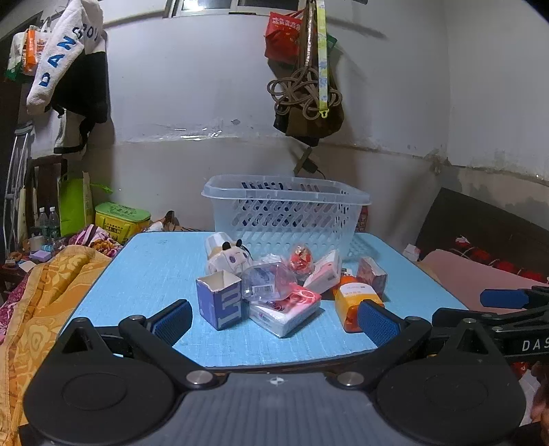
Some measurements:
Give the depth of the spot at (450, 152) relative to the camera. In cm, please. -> About 117.4 centimeters from the camera.
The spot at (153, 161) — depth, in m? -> Somewhere near 1.097 meters.
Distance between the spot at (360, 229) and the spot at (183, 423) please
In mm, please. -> My estimate is 1325 millimeters.
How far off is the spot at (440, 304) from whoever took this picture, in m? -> I'd say 0.339 meters.
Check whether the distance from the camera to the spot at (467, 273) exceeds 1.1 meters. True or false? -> false
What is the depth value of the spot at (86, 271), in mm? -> The depth is 691 millimeters.
